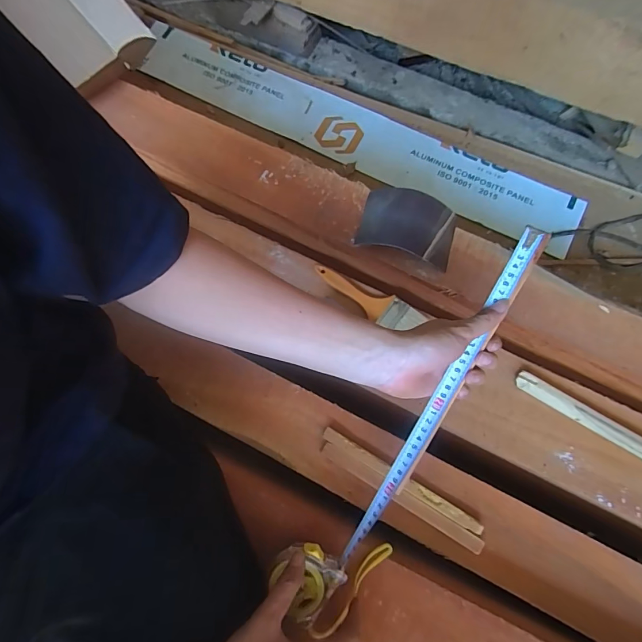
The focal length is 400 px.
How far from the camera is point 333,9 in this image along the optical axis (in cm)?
96.6

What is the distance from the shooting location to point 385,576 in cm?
42.6

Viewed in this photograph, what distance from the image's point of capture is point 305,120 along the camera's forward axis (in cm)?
101.8

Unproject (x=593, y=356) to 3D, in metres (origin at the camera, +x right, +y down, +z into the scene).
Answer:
(0.394, 0.051, 0.578)

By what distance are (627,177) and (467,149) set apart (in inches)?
16.57

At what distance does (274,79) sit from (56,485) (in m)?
1.05

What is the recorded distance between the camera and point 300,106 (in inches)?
40.18

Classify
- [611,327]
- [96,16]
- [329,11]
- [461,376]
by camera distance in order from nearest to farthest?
[461,376] < [611,327] < [96,16] < [329,11]

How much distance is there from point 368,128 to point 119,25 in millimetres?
573

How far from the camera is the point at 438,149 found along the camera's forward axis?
1005 mm

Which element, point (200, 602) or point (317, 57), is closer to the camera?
point (200, 602)

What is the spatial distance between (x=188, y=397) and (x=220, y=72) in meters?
0.92

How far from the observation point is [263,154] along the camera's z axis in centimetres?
64.7

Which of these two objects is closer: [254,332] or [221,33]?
[254,332]

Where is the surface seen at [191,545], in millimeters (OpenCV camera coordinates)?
(-110, 191, 340)

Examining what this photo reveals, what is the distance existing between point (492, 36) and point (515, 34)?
4.6cm

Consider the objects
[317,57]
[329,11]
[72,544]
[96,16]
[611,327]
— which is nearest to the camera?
[72,544]

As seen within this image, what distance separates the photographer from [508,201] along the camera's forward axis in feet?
3.20

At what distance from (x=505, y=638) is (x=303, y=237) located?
0.57 m

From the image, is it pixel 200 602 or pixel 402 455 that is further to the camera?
pixel 402 455

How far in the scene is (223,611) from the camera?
338 mm

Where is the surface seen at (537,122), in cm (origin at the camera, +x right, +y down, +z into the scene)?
(58.6, -53.6, 108.1)

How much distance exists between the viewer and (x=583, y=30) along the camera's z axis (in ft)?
2.67
